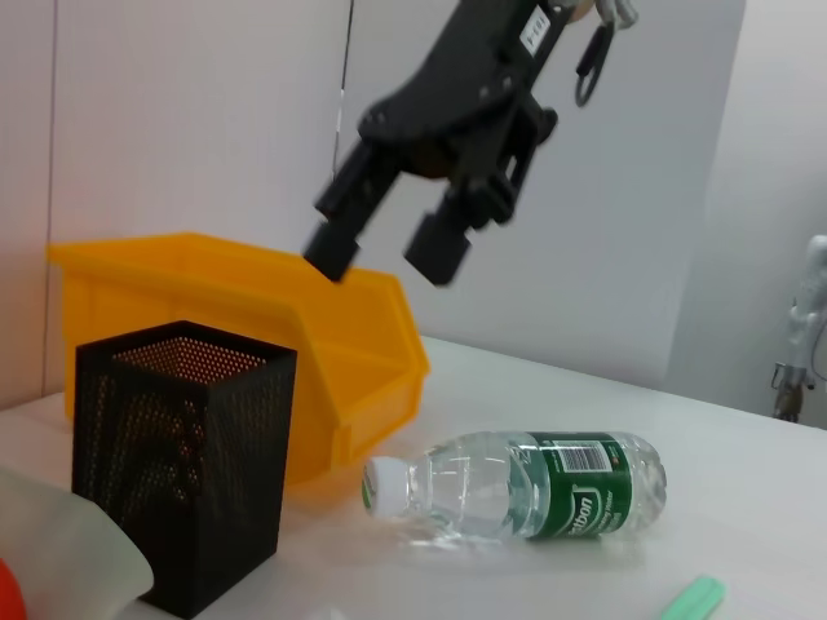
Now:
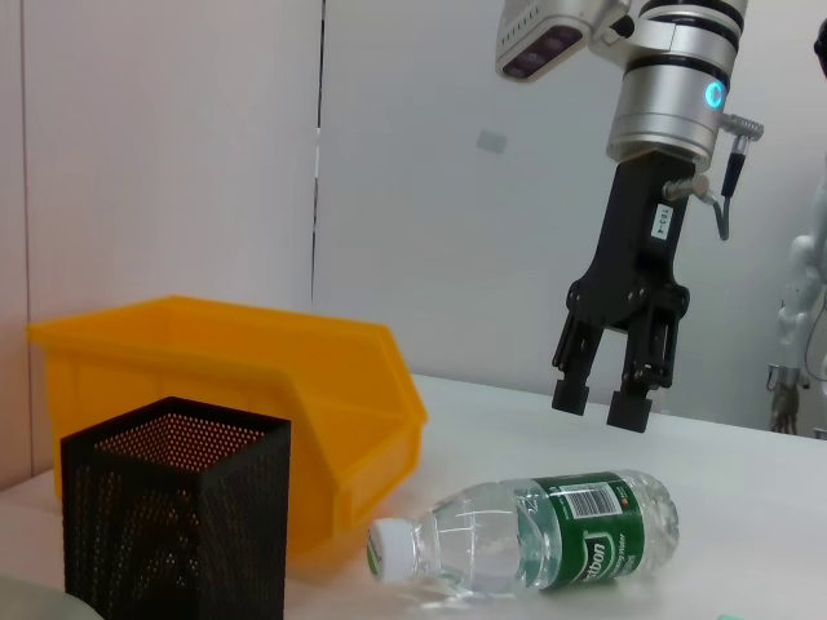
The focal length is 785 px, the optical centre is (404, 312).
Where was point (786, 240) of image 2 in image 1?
[802, 239]
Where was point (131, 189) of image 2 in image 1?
[156, 123]
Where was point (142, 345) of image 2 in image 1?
[159, 271]
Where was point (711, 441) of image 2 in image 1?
[708, 420]
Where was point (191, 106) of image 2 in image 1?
[221, 47]
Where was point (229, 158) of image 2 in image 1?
[254, 103]
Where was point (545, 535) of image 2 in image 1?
[535, 485]
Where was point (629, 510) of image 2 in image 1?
[619, 470]
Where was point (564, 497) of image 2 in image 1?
[556, 452]
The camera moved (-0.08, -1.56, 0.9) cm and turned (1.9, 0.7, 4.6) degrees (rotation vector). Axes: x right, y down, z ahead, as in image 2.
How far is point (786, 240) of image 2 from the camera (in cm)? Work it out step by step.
Same point in image 1: (802, 239)
Lens distortion: small
Without the rotation = (802, 239) rotated by (-1.9, -0.7, -4.6) degrees = (783, 235)
Shift in y = 235 − 240 = -5 px, too small to triangulate
Depth ≈ 234.3 cm
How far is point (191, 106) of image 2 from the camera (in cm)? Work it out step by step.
Same point in image 1: (221, 47)
Lens distortion: small
Without the rotation = (221, 47) rotated by (-1.9, -0.7, -4.6) degrees = (193, 91)
Shift in y = 91 − 106 = -15 px
Pixels from centre = 91 − 312 = -221 px
Depth = (focal length × move down − pixels from centre × move ahead) / shift = (785 × (-1.56) − (-221) × 0.9) / (-15) = (-1224.6 − (-198.9)) / (-15) = -1025.7 / (-15) = 68.4 cm
